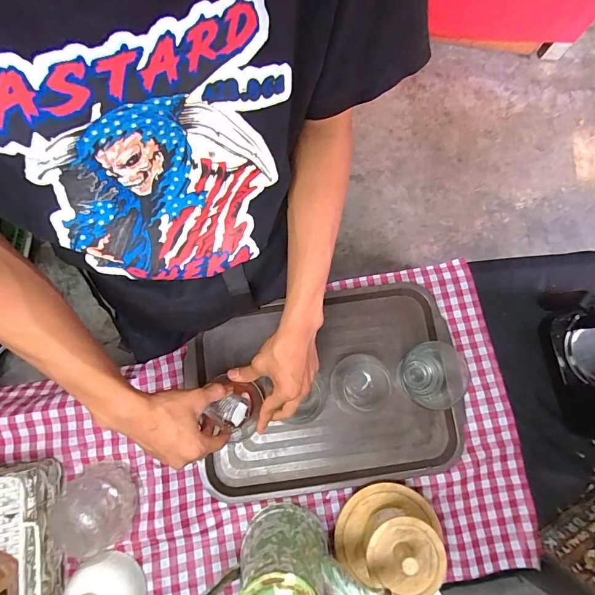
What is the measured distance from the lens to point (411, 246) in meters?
1.377

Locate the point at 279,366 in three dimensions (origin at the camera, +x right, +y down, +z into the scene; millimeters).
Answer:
(-22, 82, 469)

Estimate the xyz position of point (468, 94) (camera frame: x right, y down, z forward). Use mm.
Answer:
(622, -738, 1423)

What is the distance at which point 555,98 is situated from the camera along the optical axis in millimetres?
1386

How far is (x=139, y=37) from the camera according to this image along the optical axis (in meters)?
0.227

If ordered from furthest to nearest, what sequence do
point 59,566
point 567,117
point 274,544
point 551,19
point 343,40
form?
point 567,117
point 551,19
point 59,566
point 274,544
point 343,40

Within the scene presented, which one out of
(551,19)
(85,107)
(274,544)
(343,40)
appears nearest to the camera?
(85,107)

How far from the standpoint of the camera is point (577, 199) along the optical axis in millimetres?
1355

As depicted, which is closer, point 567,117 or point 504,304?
point 504,304

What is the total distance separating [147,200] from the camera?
0.370 m

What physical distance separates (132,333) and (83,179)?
364 mm

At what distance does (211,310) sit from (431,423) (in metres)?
0.400

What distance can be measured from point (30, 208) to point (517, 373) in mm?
685

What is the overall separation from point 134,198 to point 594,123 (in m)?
1.617

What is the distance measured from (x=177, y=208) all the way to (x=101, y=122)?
0.120 metres

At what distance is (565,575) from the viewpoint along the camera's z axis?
0.528 m

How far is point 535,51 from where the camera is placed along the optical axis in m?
1.370

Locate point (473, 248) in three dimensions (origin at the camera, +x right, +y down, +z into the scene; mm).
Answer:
(613, -172, 1362)

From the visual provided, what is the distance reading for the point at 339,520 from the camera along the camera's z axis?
576 mm

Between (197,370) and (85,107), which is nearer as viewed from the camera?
(85,107)

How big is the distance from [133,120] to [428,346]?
53.5 cm

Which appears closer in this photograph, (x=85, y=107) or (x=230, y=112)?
(x=85, y=107)

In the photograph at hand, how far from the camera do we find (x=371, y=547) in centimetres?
50.0
